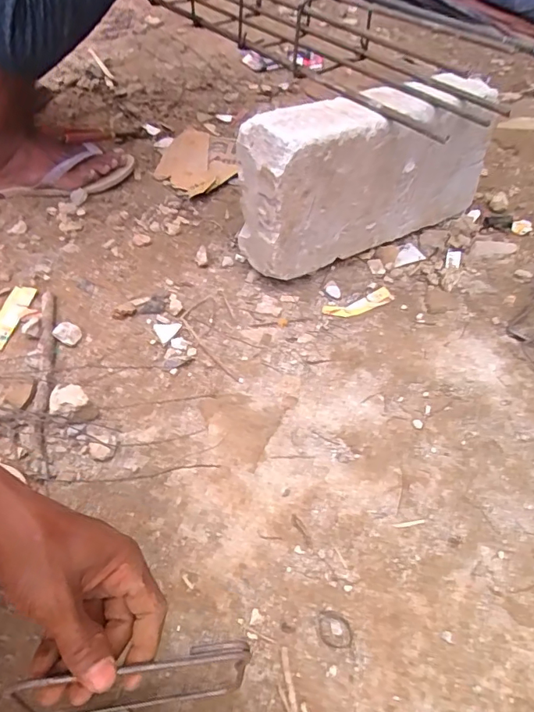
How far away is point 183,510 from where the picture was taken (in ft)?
1.534

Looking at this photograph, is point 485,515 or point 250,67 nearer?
point 485,515

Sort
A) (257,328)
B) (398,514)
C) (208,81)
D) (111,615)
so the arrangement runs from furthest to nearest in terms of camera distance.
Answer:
1. (208,81)
2. (257,328)
3. (398,514)
4. (111,615)

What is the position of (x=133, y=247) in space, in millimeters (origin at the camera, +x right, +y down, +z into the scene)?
(-219, -178, 782)

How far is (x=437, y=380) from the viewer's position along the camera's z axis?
0.580m

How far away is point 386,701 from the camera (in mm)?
375

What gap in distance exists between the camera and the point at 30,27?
0.541 meters

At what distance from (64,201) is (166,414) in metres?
0.526

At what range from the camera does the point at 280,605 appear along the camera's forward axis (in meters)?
0.419

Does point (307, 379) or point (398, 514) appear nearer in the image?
point (398, 514)

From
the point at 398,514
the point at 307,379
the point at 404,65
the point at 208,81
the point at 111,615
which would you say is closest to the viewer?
the point at 111,615

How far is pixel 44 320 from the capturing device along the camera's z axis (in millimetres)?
646

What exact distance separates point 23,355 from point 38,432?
13.3cm

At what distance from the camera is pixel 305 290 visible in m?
0.710

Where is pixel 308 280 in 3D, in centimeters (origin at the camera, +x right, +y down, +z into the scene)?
(6.3, -11.4, 71.5)

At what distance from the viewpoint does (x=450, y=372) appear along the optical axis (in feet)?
1.919

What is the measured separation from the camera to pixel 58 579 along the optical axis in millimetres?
269

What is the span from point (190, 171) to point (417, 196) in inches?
16.71

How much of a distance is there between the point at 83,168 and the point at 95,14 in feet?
0.987

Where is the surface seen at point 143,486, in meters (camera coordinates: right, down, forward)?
(-0.127, 0.135, 0.488)

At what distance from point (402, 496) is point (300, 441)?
4.61 inches

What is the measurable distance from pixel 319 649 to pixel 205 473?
0.188 metres
